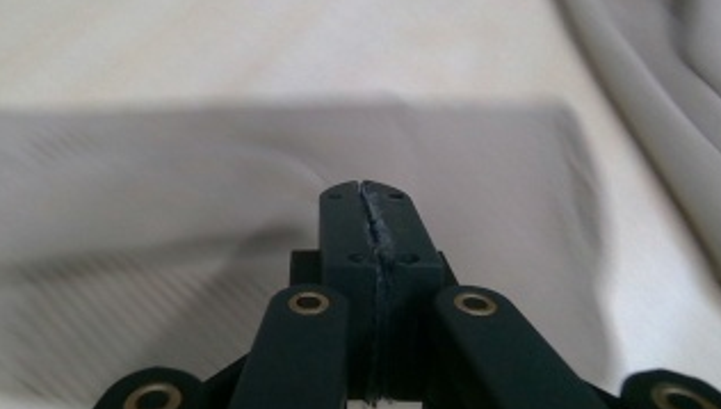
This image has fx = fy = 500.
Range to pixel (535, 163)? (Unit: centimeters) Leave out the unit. 16.4
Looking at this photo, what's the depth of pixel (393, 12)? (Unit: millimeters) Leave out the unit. 181
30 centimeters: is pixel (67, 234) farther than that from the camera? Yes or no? no
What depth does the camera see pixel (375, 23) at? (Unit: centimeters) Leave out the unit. 17.8
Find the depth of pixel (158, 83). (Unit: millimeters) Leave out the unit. 160
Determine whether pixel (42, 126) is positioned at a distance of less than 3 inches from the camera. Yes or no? no
